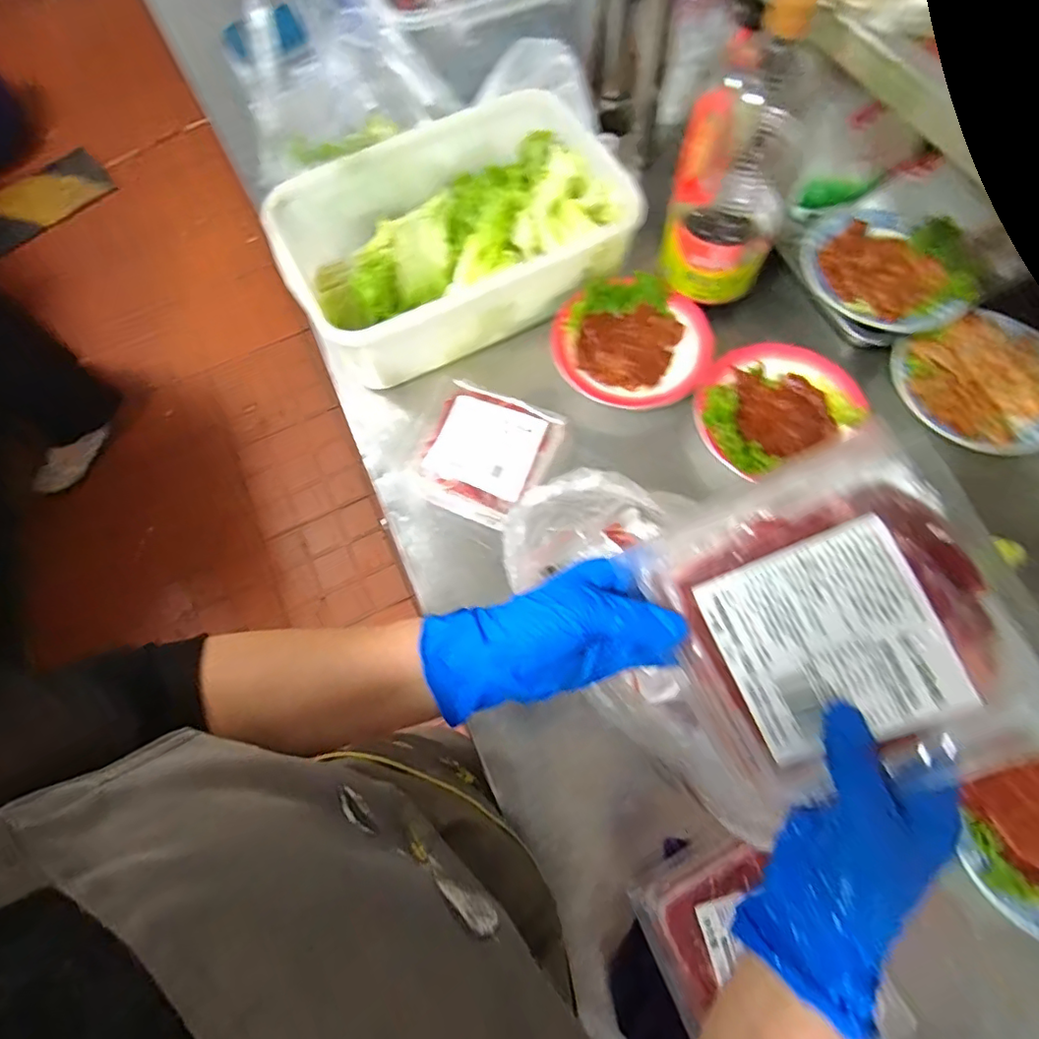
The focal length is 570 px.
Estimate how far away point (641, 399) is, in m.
0.607
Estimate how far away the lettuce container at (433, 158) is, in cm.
64.1
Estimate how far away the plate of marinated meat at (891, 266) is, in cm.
60.4
